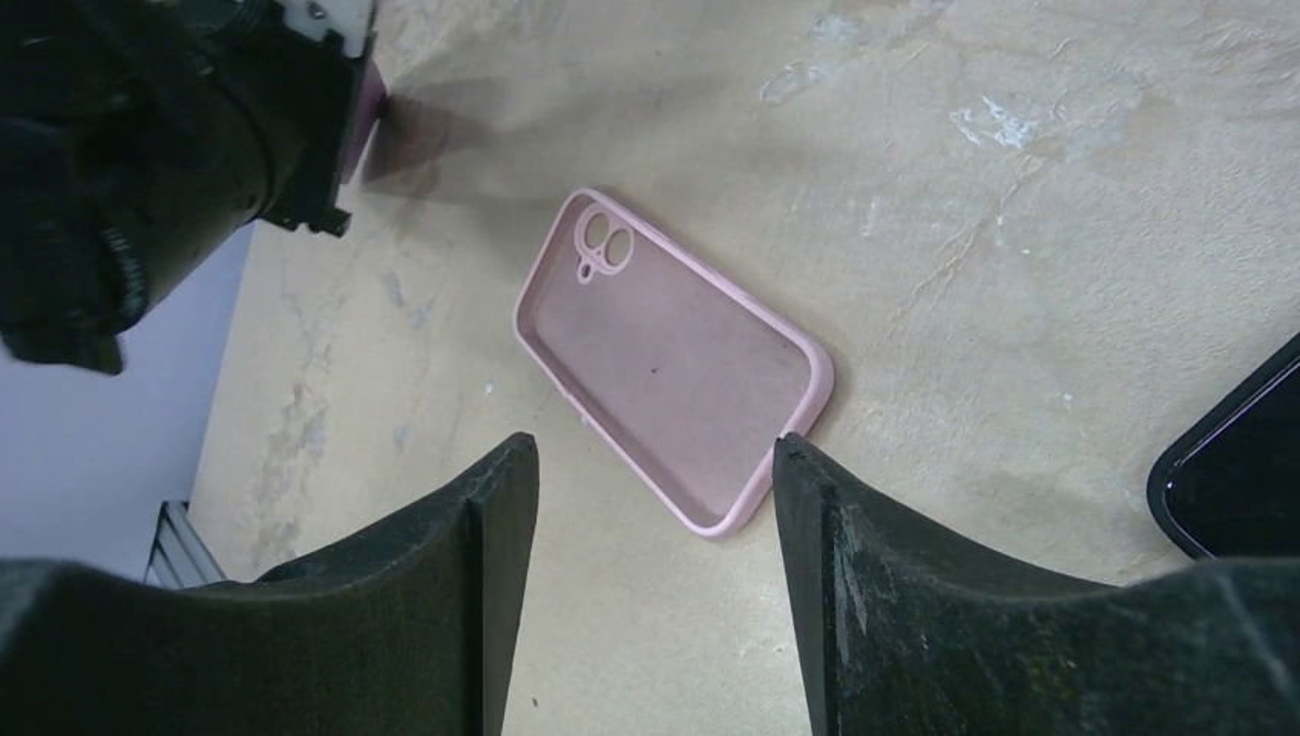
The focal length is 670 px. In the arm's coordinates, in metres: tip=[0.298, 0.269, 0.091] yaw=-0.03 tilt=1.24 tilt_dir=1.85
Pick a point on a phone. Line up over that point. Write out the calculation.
Phone: at (1225, 476)
Spot straight below the gripper: (825, 471)
Gap right in the image ≈ 0.097 m
Gap up in the image ≈ -0.007 m
Image right, in the arm's axes = (cos(yaw), sin(yaw)) = (cos(-0.03), sin(-0.03)) = (1.000, -0.030)
Image up, in the arm's axes = (-sin(yaw), cos(yaw)) = (0.030, 1.000)
Move = gap right × image right + gap up × image up = 0.097 × (1.000, -0.030) + (-0.007) × (0.030, 1.000) = (0.097, -0.010) m
Target = tip + move = (0.298, 0.269) + (0.097, -0.010) = (0.395, 0.259) m
Length of the move = √(0.097² + (-0.010)²) = 0.098 m
Lined up to begin with (within 0.02 m)? 0.098 ≥ 0.02, so no
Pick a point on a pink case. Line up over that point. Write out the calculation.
Pink case: at (692, 376)
Spot straight below the gripper: (825, 471)
Gap right in the image ≈ -0.050 m
Gap up in the image ≈ 0.039 m
Image right, in the arm's axes = (cos(yaw), sin(yaw)) = (cos(-0.03), sin(-0.03)) = (1.000, -0.030)
Image up, in the arm's axes = (-sin(yaw), cos(yaw)) = (0.030, 1.000)
Move = gap right × image right + gap up × image up = -0.050 × (1.000, -0.030) + 0.039 × (0.030, 1.000) = (-0.049, 0.041) m
Target = tip + move = (0.298, 0.269) + (-0.049, 0.041) = (0.249, 0.310) m
Length of the move = √((-0.049)² + 0.041²) = 0.064 m
Lined up to begin with (within 0.02 m)? 0.064 ≥ 0.02, so no
